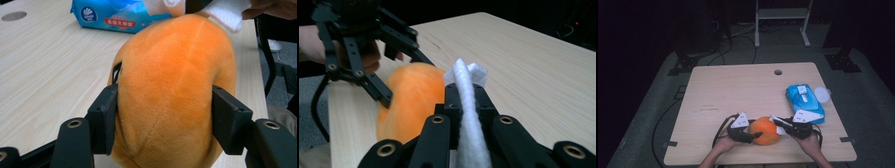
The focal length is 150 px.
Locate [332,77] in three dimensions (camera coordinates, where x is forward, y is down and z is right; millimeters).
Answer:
(143, -7, -108)

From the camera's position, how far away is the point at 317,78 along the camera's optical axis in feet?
4.592

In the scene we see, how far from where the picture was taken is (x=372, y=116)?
239 mm

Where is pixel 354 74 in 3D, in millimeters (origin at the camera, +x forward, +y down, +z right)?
(141, -9, -86)

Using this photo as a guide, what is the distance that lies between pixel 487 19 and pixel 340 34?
55.9 centimetres

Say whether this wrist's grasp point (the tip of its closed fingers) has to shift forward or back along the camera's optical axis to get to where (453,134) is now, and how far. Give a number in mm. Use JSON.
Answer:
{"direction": "back", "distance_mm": 36}

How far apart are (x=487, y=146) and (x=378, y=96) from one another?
0.116m

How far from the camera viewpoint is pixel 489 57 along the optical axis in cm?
37.6

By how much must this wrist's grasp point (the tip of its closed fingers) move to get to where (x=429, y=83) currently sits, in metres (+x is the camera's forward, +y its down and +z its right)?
(0.021, -0.010, -0.024)

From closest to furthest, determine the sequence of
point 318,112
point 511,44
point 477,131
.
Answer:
point 477,131, point 511,44, point 318,112

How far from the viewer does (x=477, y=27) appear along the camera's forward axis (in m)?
0.531

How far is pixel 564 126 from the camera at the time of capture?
223 mm

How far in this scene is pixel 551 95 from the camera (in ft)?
0.898

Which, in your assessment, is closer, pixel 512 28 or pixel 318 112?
pixel 512 28

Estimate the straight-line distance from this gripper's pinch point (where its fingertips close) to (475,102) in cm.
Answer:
2.9

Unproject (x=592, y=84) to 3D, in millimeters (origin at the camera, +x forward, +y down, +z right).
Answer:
(297, 0, 286)

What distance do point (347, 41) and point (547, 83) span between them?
1.108 feet

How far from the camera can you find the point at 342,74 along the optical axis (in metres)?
0.147

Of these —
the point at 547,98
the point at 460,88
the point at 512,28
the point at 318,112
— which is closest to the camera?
the point at 460,88

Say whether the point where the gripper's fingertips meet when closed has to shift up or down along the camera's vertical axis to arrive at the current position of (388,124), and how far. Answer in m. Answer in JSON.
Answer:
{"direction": "down", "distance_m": 0.024}

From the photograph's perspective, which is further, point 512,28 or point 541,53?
point 512,28

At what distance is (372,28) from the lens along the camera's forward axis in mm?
178

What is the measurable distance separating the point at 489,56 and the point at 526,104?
0.538 ft

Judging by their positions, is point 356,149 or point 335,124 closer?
point 356,149

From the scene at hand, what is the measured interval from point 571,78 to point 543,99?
103mm

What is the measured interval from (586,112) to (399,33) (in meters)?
0.310

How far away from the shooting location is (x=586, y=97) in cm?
26.9
